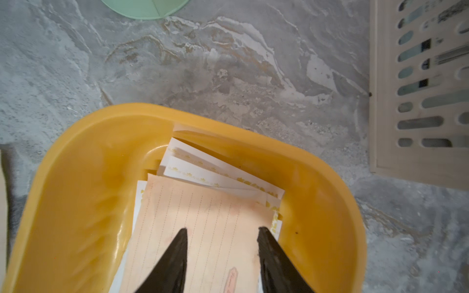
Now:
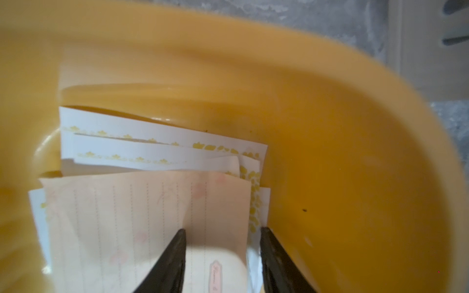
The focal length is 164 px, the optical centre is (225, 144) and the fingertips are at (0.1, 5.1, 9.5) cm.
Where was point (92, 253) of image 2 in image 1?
[157, 231]
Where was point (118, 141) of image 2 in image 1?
[194, 165]
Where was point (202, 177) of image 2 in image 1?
[239, 201]
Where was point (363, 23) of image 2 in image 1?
[352, 120]
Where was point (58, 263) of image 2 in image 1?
[137, 230]
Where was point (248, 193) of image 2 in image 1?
[269, 220]
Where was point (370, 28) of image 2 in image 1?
[357, 124]
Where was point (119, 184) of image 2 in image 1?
[186, 190]
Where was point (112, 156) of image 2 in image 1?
[187, 174]
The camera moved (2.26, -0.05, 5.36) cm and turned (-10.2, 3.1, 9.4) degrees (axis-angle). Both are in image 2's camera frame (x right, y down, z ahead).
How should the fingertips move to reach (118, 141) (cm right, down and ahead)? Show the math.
In image 1: (194, 165)
Lens distortion: small
With the camera's turn undone = (194, 165) rotated by (10.2, -3.1, -9.4) degrees = (187, 141)
Parallax in x = 187 − 118 = 69 px
Pixels from centre = 187 − 225 = -38 px
Depth = (focal length × move right − pixels from centre × move ahead) ÷ parallax = (164 × 2.26 − (-38) × 5.36) ÷ 69 = (370.64 − (-203.68)) ÷ 69 = 574.32 ÷ 69 = 8.3 cm
Right of the camera = (x − centre x) × depth ÷ focal length = (118 − 225) × 8.3 ÷ 164 = -5.4 cm
Down from the camera = (y − centre y) × depth ÷ focal length = (141 − 144) × 8.3 ÷ 164 = -0.2 cm
From the fingertips = (right, down, depth) − fingertips = (-5.4, -0.2, 8.3) − (0.1, 5.1, 9.5) = (-5.5, -5.3, -1.2) cm
Between the fingers? no
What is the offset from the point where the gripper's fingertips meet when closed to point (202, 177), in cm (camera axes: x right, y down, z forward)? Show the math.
In image 1: (239, 201)
Lens distortion: small
With the camera's turn undone = (239, 201) rotated by (10.2, -3.1, -9.4) degrees = (236, 168)
Parallax in x = 236 − 202 = 34 px
Pixels from centre = 236 − 225 = 11 px
Depth = (focal length × move right − pixels from centre × move ahead) ÷ parallax = (164 × 2.26 − 11 × 5.36) ÷ 34 = (370.64 − 58.96) ÷ 34 = 311.68 ÷ 34 = 9.2 cm
Right of the camera = (x − centre x) × depth ÷ focal length = (202 − 225) × 9.2 ÷ 164 = -1.3 cm
Down from the camera = (y − centre y) × depth ÷ focal length = (177 − 144) × 9.2 ÷ 164 = 1.9 cm
From the fingertips = (right, down, depth) − fingertips = (-1.3, 1.9, 9.2) − (0.1, 5.1, 9.5) = (-1.4, -3.2, -0.3) cm
Between the fingers? no
